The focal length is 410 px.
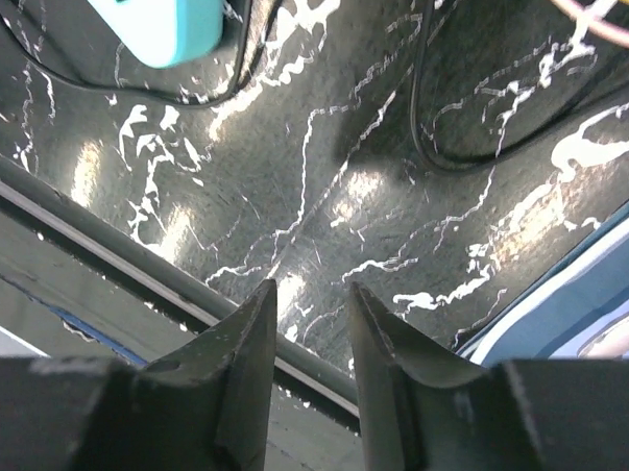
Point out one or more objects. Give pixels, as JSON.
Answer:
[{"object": "black cable", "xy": [415, 118]}]

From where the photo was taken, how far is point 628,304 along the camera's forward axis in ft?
0.607

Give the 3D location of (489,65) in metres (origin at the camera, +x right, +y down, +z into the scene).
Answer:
(0.068, -0.066, 0.157)

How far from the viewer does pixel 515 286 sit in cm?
19.9

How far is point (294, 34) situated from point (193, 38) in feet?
0.136

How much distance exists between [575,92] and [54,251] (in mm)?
309

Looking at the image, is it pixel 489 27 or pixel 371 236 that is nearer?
pixel 489 27

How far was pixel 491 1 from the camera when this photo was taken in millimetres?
147

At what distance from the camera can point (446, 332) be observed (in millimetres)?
224

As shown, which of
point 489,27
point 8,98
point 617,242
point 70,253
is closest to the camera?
point 489,27

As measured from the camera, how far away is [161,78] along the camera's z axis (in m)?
0.196

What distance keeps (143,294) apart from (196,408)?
0.774 feet

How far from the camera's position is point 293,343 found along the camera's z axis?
10.50 inches

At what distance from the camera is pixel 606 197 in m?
0.168

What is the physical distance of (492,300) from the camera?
20.7cm

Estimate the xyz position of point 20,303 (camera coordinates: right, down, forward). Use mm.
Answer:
(-225, 52, 311)

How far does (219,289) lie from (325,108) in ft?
0.431

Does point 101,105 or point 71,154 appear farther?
point 71,154
